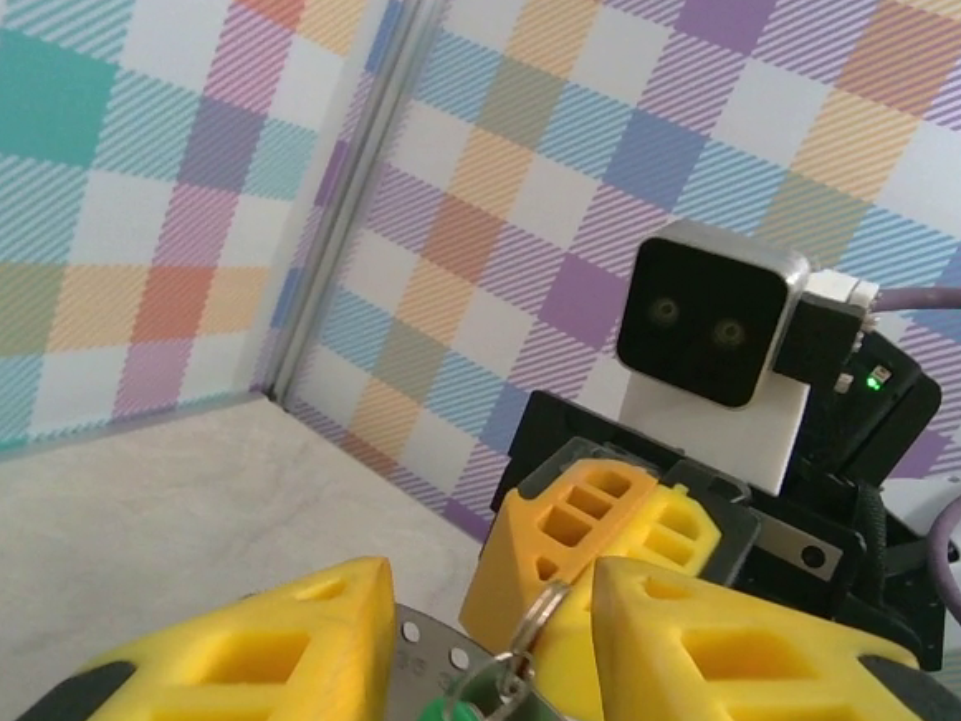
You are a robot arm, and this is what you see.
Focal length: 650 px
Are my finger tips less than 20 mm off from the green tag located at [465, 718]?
No
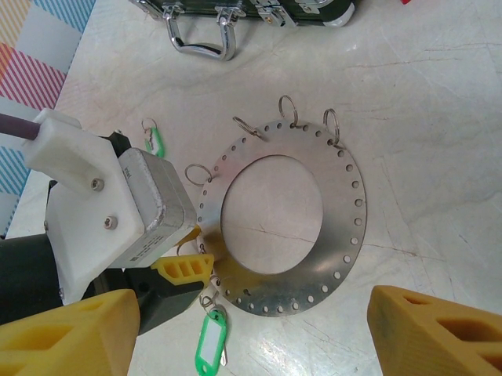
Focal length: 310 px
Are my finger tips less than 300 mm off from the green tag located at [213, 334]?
Yes
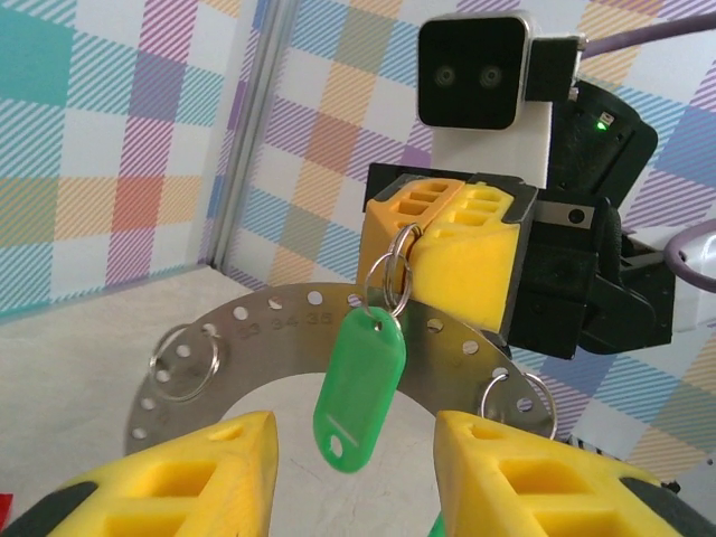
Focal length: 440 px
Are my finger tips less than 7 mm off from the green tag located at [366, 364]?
No
